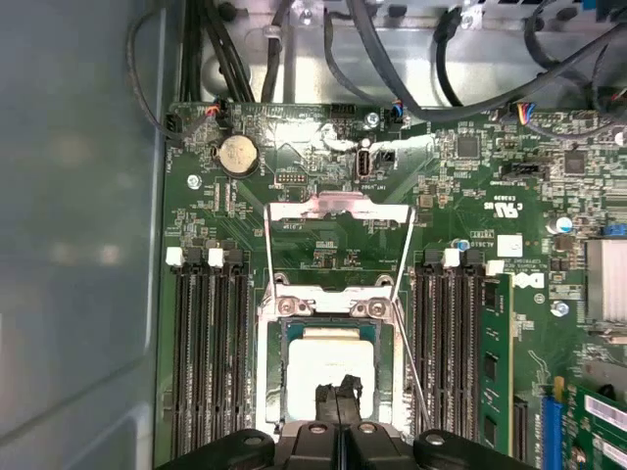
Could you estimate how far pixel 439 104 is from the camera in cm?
22.5

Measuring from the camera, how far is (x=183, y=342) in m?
0.199

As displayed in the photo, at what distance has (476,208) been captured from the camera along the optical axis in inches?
8.19

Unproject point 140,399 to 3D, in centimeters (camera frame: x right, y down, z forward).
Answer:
(-8.5, 7.9, 19.1)

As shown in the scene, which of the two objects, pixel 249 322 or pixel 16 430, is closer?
pixel 16 430

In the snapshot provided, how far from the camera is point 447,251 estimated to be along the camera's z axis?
188 mm

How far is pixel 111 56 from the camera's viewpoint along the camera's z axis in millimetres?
158

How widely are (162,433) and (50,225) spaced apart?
0.429 feet

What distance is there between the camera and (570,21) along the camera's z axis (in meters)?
0.229

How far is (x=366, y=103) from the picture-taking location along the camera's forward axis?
217 mm

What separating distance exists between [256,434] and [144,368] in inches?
4.73

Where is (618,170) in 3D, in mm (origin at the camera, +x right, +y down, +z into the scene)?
(167, -38, 209)

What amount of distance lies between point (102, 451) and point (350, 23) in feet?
0.822

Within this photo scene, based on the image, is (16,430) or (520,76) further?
(520,76)

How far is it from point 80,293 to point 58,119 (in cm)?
6.0

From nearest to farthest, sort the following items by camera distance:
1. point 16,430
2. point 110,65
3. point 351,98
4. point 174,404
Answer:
point 16,430 → point 110,65 → point 174,404 → point 351,98

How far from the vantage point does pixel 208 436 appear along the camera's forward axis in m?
0.199

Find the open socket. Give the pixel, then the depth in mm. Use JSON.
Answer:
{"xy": [282, 376], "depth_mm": 199}

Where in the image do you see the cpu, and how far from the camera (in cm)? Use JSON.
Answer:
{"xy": [331, 364], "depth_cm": 19.5}
